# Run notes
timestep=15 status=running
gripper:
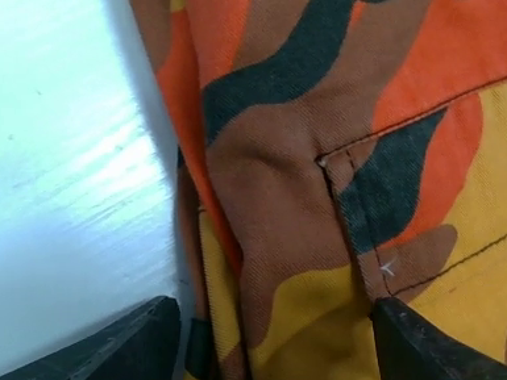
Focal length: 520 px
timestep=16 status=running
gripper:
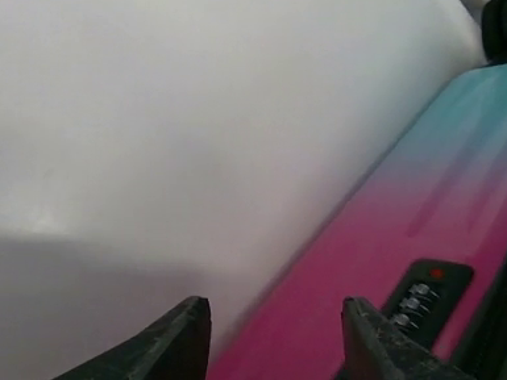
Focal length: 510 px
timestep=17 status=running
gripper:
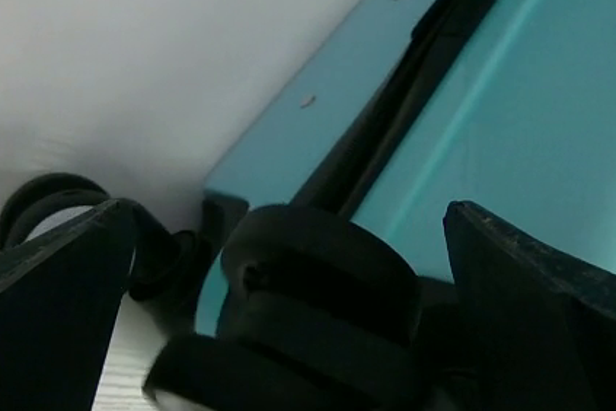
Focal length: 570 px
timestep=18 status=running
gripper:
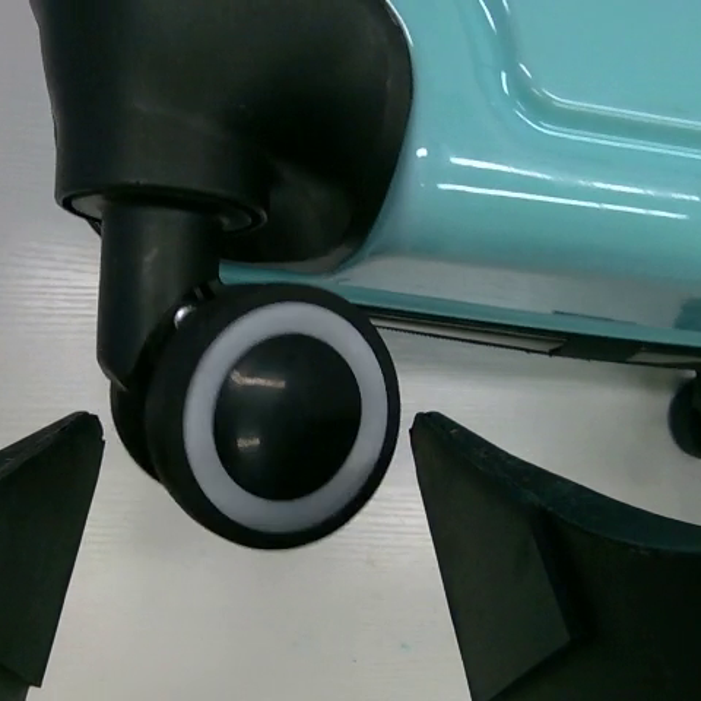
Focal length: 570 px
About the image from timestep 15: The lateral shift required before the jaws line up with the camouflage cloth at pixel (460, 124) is 5cm right.
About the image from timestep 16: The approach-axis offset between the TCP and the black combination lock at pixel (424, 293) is 2cm.
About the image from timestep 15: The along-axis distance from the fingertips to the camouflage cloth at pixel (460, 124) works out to 4cm.
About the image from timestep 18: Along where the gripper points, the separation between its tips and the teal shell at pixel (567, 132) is 4cm.
